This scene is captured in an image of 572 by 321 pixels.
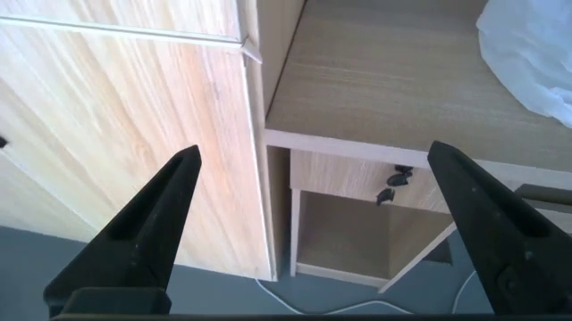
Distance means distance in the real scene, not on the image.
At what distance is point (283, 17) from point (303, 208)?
35.0cm

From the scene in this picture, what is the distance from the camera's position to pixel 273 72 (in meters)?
0.333

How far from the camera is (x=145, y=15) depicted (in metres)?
0.228

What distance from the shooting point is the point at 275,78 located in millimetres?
358

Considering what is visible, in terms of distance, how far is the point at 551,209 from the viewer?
362 millimetres

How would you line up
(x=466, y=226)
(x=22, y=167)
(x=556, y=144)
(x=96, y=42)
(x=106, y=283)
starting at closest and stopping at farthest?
(x=106, y=283)
(x=466, y=226)
(x=96, y=42)
(x=556, y=144)
(x=22, y=167)

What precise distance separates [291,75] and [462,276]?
2.800ft

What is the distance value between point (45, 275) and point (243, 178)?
89.0cm

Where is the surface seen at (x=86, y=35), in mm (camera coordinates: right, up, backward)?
(-175, 117, -253)

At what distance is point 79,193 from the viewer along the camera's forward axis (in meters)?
0.535

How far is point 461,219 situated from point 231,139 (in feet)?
0.880

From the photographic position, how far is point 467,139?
0.321 metres

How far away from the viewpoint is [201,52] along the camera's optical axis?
0.250 meters

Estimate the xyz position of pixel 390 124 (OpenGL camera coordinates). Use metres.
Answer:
(0.119, 0.049, -0.332)

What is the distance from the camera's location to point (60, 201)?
1.963 feet

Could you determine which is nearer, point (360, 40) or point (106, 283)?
point (106, 283)

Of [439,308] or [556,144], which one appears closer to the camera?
[556,144]

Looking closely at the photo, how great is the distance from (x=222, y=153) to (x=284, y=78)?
125 millimetres

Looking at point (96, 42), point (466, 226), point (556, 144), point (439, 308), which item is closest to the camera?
point (466, 226)

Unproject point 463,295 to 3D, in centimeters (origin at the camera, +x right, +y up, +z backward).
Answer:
(51.7, -37.3, -84.9)

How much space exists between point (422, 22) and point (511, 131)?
23.5 cm

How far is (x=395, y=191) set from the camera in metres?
0.393

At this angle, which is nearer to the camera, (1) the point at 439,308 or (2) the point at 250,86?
(2) the point at 250,86
